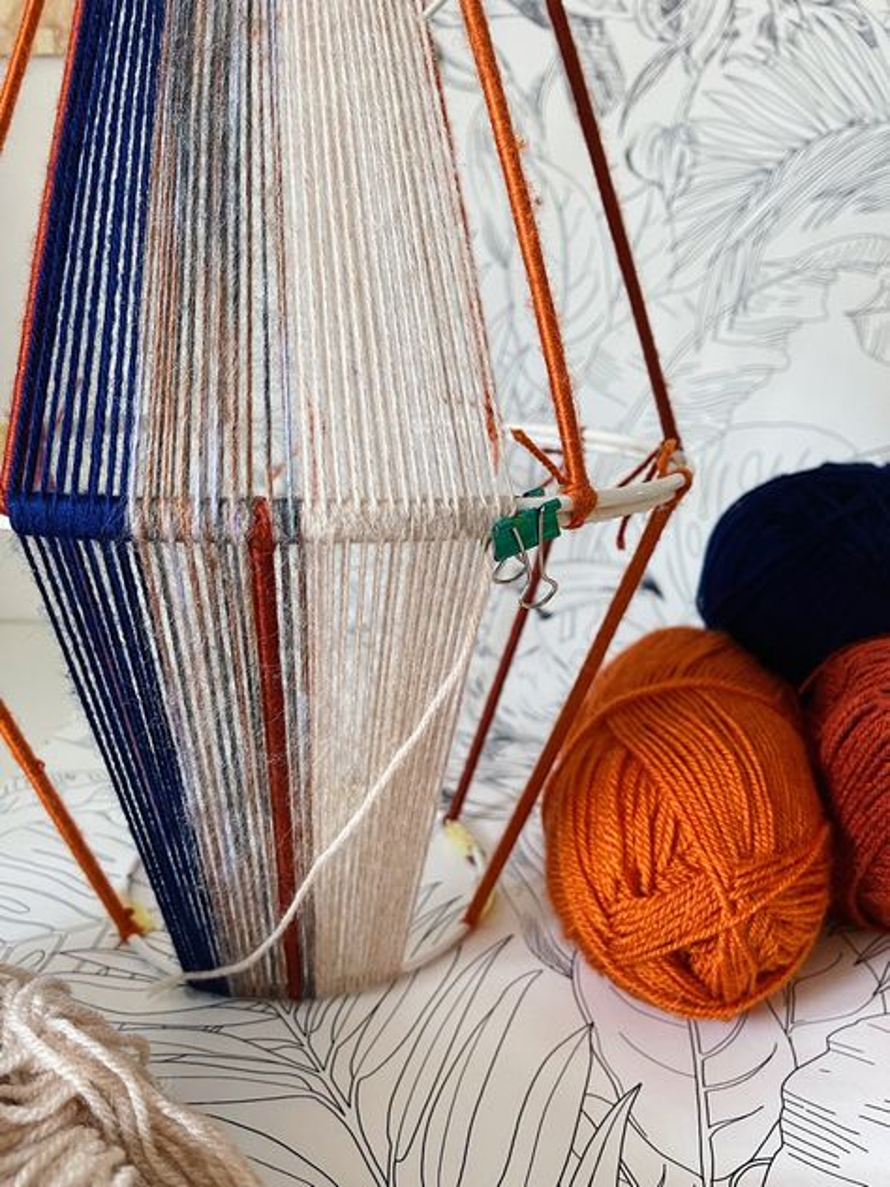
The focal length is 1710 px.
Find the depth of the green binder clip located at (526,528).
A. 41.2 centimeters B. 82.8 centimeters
A
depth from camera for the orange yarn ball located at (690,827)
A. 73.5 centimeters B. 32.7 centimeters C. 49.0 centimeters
C
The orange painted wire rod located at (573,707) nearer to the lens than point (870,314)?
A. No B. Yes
B
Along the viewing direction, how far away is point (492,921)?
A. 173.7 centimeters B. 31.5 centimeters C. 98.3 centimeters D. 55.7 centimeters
D
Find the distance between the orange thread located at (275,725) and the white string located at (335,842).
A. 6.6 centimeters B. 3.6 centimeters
B
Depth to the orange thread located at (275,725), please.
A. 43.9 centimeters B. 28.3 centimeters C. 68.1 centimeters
A
